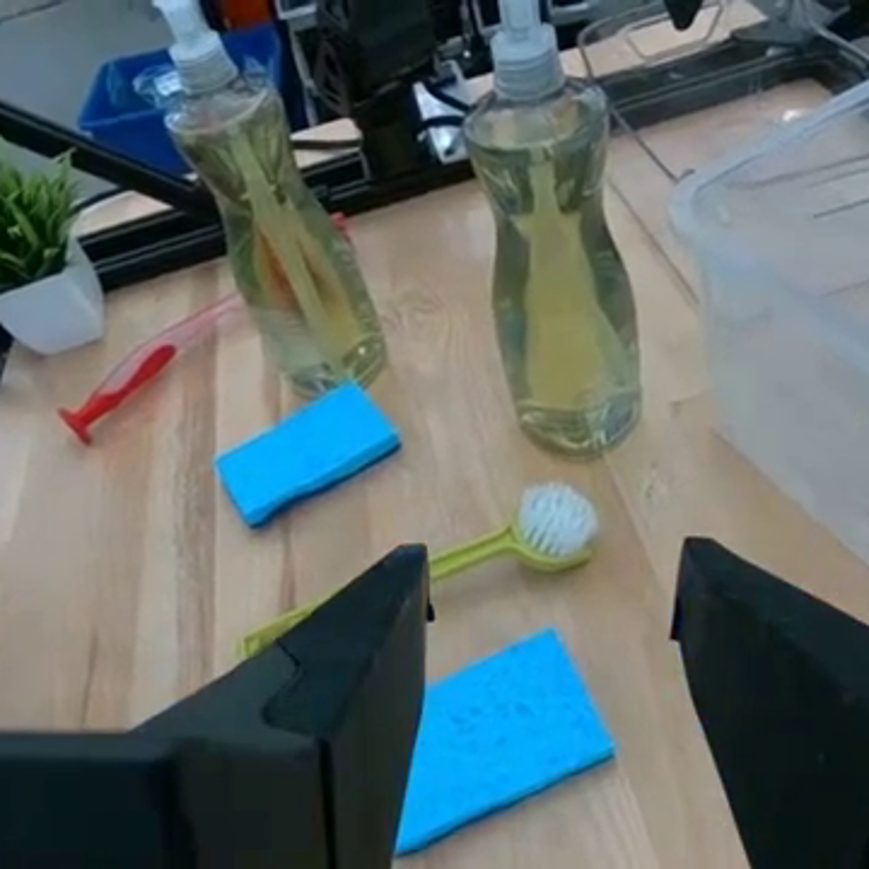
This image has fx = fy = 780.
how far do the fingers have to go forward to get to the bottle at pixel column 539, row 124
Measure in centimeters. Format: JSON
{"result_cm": 24.4}

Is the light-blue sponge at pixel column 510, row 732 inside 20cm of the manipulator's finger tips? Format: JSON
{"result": false}

